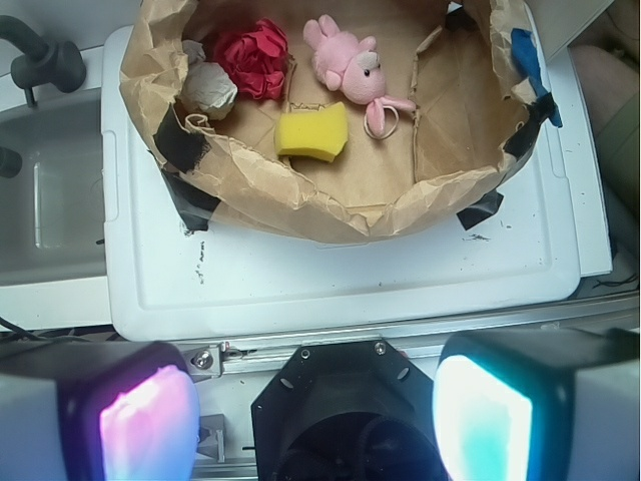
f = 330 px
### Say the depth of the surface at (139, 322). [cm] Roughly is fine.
Roughly 28 cm.

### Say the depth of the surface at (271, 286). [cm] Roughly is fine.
Roughly 28 cm.

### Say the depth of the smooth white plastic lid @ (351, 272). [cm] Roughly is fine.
Roughly 28 cm.

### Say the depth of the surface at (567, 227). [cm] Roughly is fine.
Roughly 27 cm.

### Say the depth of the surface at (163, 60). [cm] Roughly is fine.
Roughly 19 cm.

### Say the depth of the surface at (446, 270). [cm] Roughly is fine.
Roughly 27 cm.

